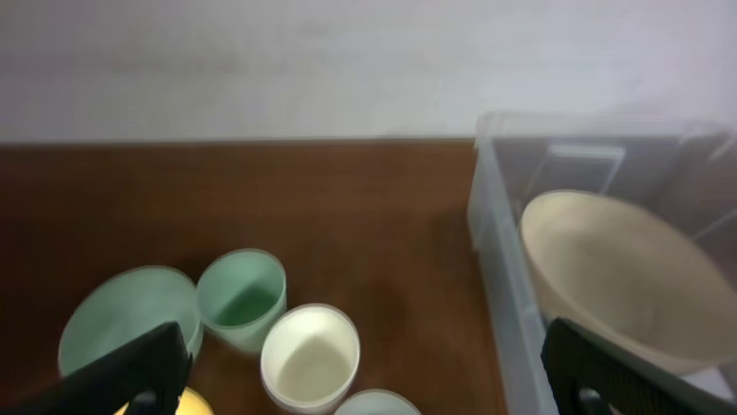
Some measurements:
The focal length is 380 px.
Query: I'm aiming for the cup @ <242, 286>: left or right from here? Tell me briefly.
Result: Left, that's it.
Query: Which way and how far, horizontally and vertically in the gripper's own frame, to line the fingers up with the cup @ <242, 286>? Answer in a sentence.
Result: It's 13.0 centimetres to the left and 16.6 centimetres down in the gripper's frame.
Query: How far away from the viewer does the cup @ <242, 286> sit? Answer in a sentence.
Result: I'd say 37.9 centimetres.
